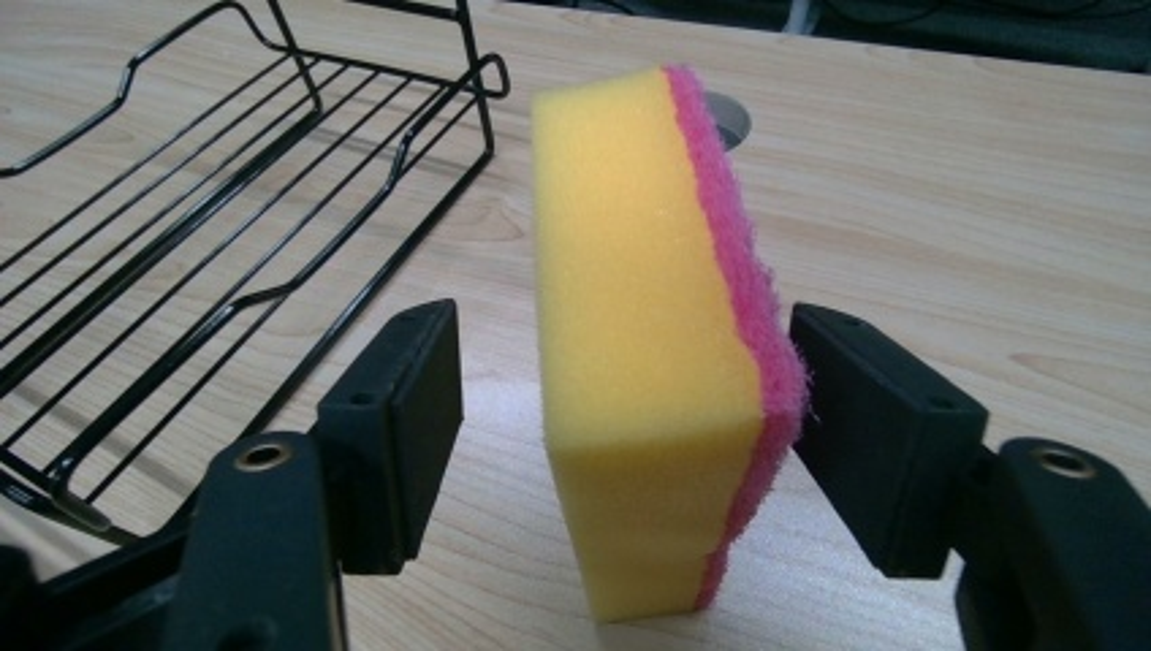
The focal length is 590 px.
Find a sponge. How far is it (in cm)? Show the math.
Location: (674, 383)
Edges: (540, 356), (777, 326)
Size in pixels = sqrt((777 - 540)^2 + (356 - 326)^2) = 239 px
Physical size: about 2.9 cm
Distance = focal length * physical size / size in pixels = 590 * 2.9 / 239 = 7.2 cm
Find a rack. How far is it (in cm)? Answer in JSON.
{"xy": [194, 283], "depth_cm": 24.0}
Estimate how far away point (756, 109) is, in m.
0.272
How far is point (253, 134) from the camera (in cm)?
30.0
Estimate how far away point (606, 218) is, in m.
0.083
